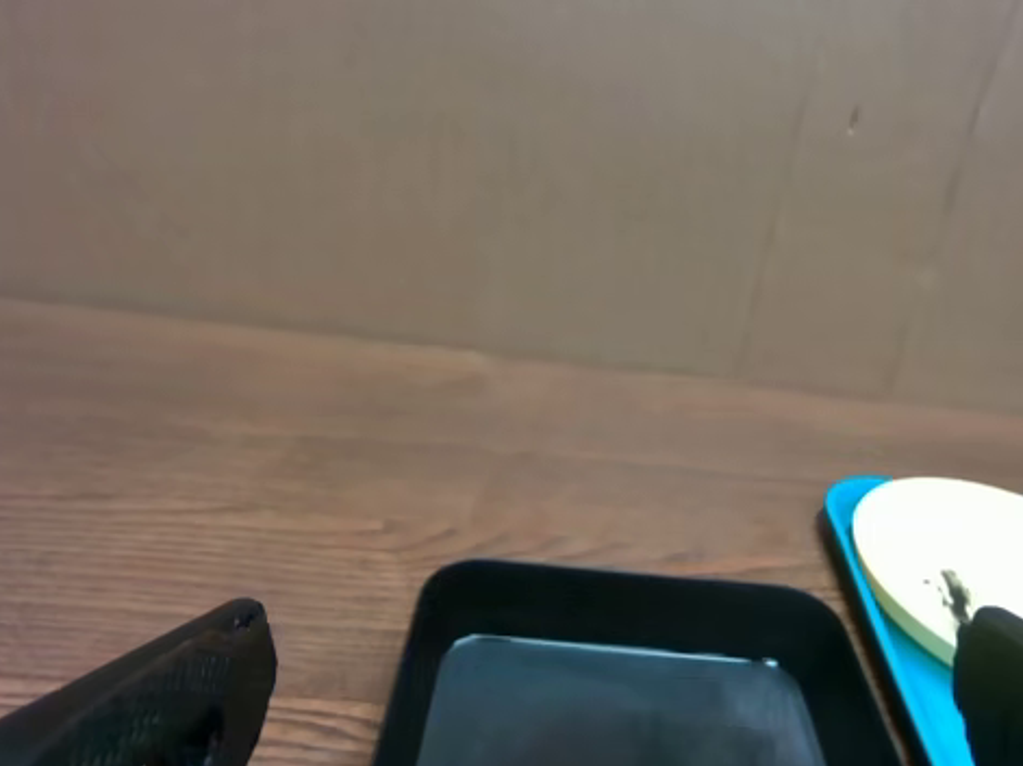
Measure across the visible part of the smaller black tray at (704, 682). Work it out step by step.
True size: about 19.1 cm
Edge pixels: (398, 669), (861, 669)
Size in pixels = 861 - 398 = 463 px
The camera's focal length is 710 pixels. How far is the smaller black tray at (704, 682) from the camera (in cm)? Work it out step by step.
Distance from the camera = focal length * true size / size in pixels = 710 * 19.1 / 463 = 29.3 cm
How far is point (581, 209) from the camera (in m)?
0.575
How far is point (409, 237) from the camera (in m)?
0.579
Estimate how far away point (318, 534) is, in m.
0.378
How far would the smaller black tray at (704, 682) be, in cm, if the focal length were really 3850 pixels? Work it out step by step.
Distance from the camera = focal length * true size / size in pixels = 3850 * 19.1 / 463 = 158.8 cm
